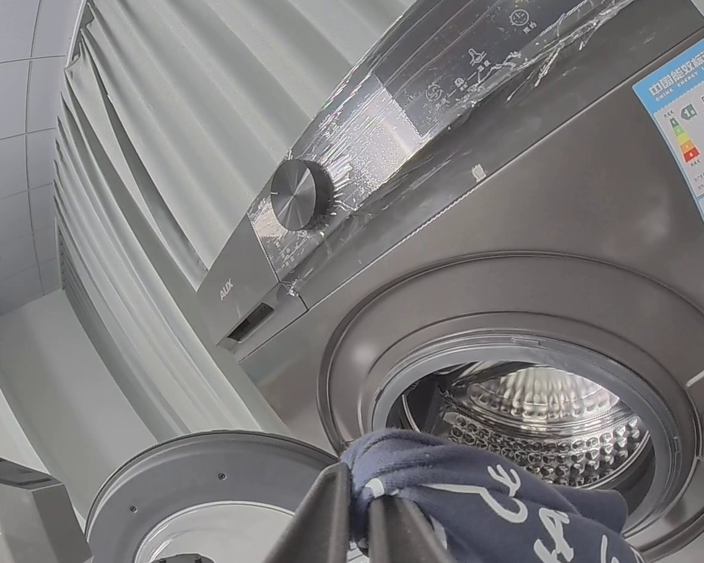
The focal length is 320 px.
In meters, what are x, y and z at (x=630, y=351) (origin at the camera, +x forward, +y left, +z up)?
(0.186, -0.204, -0.049)

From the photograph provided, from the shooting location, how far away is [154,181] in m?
1.294

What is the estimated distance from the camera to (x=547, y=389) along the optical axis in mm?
526

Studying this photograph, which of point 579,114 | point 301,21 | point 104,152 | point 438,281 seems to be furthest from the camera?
point 104,152

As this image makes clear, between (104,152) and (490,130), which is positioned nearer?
(490,130)

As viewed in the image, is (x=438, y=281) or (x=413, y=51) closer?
(x=413, y=51)

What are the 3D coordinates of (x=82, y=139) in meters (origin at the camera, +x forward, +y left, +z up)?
(1.440, 1.552, 0.845)

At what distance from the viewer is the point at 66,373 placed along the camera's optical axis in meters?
2.908

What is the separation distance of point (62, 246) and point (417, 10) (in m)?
4.045

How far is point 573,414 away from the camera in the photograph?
0.489 m

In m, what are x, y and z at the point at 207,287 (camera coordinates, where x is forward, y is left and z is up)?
(0.431, 0.204, -0.006)

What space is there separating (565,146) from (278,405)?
45.6 cm

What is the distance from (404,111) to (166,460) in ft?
1.452

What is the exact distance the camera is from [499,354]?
238 mm

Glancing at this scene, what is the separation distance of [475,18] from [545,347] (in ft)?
0.750

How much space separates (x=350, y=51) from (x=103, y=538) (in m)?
1.121

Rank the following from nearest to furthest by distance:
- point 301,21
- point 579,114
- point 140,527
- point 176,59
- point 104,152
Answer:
point 579,114 → point 140,527 → point 301,21 → point 176,59 → point 104,152

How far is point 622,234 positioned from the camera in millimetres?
160

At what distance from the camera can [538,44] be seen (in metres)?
0.139

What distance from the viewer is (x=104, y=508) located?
0.947 ft

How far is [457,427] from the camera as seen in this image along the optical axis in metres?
0.589

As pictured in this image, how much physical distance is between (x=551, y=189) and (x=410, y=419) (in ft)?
1.158

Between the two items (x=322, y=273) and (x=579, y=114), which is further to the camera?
(x=322, y=273)
